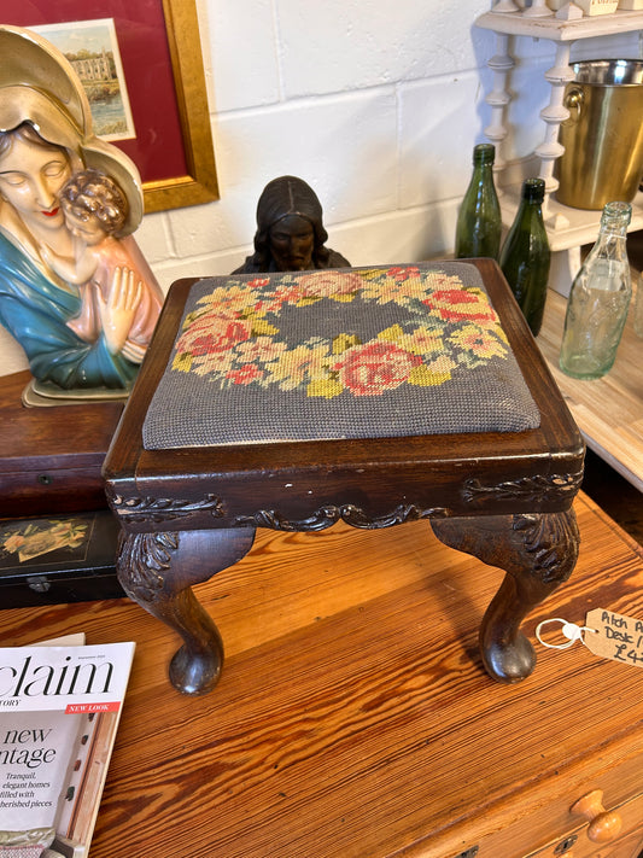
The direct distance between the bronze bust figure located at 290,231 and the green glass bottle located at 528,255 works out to 33.3 cm.
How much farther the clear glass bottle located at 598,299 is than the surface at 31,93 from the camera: 20.7 cm.
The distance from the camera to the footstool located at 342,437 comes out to 68.2 cm.
